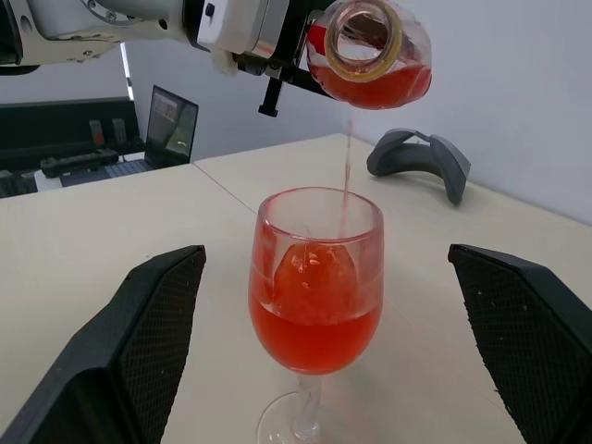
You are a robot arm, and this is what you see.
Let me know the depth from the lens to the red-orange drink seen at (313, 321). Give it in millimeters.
160 millimeters or so.
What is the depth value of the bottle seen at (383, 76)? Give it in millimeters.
It's roughly 165 millimeters from the lens.
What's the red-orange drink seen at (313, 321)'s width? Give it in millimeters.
Just about 65 millimeters.
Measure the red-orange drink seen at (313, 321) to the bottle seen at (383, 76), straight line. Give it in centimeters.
Best guess: 11.4 centimeters.
